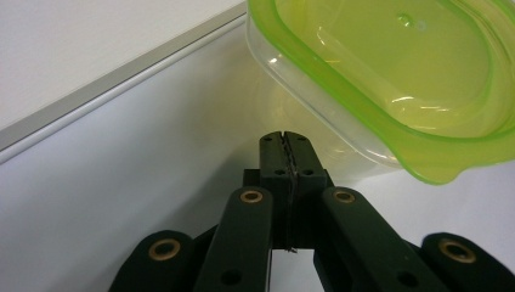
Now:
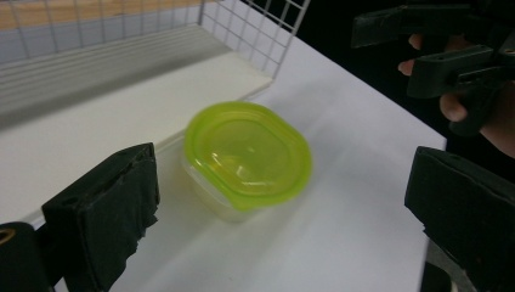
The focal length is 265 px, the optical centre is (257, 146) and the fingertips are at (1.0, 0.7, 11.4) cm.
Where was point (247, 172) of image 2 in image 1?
[400, 71]
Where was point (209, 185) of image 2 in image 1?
[319, 98]
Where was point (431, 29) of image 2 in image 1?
out of view
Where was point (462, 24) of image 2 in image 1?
out of view
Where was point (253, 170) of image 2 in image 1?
[413, 70]
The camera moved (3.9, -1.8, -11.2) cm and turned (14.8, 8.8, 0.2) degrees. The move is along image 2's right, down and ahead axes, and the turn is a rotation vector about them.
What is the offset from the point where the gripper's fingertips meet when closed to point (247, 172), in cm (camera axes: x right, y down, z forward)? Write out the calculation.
In image 1: (400, 71)
Lens distortion: small
Corrected for the turn = (400, 71) rotated by (-14.8, -8.8, -0.2) degrees = (347, 144)
Disparity in x = 347 - 247 = 100 px
Pixels from centre = 347 - 257 = 90 px
Depth = (focal length * move right - pixels from centre * move ahead) / disparity = (265 * 3.9 - 90 * (-11.2)) / 100 = (1033.5 - (-1008)) / 100 = 2041.5 / 100 = 20.4 cm
Right of the camera = (x - centre x) * depth / focal length = (247 - 257) * 20.4 / 265 = -0.8 cm
Down from the camera = (y - centre y) * depth / focal length = (172 - 146) * 20.4 / 265 = 2.0 cm
Offset = (right, down, depth) - fingertips = (-0.8, 2.0, 20.4) - (1.0, 0.7, 11.4) = (-1.8, 1.3, 9.0) cm
Between the fingers? no
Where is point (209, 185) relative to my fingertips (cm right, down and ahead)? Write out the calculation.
In image 1: (319, 98)
Lens distortion: small
Corrected for the turn = (319, 98) rotated by (-14.8, -8.8, -0.2) degrees = (276, 167)
Disparity in x = 276 - 209 = 67 px
Pixels from centre = 276 - 257 = 19 px
Depth = (focal length * move right - pixels from centre * move ahead) / disparity = (265 * 3.9 - 19 * (-11.2)) / 67 = (1033.5 - (-212.8)) / 67 = 1246.3 / 67 = 18.6 cm
Right of the camera = (x - centre x) * depth / focal length = (209 - 257) * 18.6 / 265 = -3.4 cm
Down from the camera = (y - centre y) * depth / focal length = (185 - 146) * 18.6 / 265 = 2.7 cm
Offset = (right, down, depth) - fingertips = (-3.4, 2.7, 18.6) - (1.0, 0.7, 11.4) = (-4.4, 2.0, 7.2) cm
Between the fingers? no
